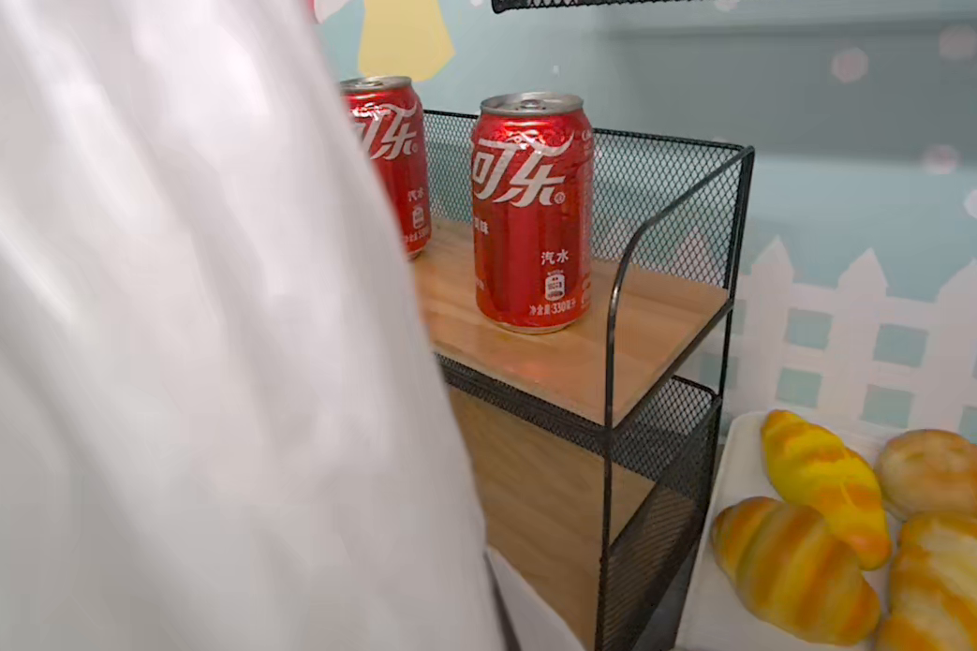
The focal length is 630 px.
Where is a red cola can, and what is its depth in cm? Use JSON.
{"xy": [531, 133], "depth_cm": 30.7}
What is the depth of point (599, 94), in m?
0.52
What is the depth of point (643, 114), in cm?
50.8
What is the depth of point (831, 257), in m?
0.47
